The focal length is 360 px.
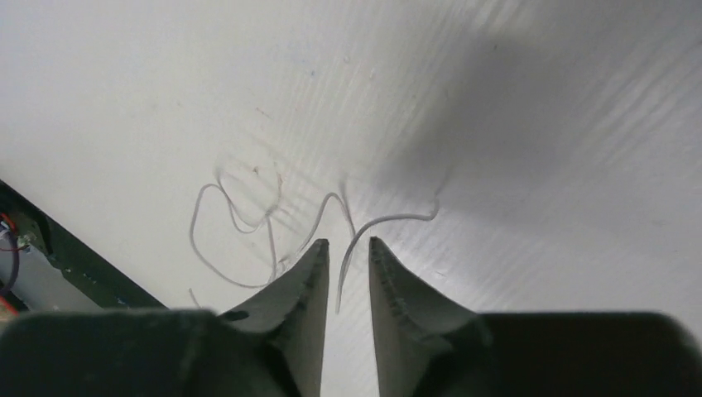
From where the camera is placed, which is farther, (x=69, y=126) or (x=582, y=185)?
(x=69, y=126)

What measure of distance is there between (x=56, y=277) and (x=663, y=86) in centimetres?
65.5

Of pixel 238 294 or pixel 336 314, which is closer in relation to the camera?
pixel 336 314

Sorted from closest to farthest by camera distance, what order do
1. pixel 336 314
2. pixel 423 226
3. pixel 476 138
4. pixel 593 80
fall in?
pixel 593 80 → pixel 476 138 → pixel 423 226 → pixel 336 314

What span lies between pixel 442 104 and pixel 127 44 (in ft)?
0.602

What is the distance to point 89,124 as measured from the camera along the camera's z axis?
0.861 ft

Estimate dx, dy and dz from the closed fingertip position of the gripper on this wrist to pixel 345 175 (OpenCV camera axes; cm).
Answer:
(-0.2, -3.1, 3.0)

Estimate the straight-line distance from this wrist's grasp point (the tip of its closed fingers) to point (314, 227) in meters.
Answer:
0.062

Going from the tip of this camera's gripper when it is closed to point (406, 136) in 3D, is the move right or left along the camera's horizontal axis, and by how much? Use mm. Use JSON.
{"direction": "right", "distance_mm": 25}

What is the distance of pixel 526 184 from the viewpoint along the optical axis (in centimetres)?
14.1

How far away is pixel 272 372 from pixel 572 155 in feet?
0.415

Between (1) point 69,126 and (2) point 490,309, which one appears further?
(1) point 69,126

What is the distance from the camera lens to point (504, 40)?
4.75 inches

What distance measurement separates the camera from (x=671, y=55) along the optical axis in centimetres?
10.4

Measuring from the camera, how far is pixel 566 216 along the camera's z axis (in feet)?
0.460

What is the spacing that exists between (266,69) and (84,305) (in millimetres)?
527

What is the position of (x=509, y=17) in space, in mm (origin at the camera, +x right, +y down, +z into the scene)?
(52, -61, 117)

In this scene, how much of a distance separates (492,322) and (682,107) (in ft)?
0.405

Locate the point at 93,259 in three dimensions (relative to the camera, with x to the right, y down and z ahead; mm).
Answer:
(-288, 64, 394)

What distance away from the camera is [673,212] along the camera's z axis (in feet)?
0.404

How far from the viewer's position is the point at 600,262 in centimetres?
14.3

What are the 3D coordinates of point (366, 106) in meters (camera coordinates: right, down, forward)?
(0.006, -0.042, 0.156)

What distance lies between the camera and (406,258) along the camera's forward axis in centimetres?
18.8

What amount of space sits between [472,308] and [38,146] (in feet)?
1.262

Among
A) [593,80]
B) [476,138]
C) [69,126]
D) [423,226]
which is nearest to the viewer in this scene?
[593,80]

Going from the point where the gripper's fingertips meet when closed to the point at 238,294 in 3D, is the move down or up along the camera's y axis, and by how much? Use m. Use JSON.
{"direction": "down", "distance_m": 0.057}

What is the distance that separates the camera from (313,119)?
0.171 m
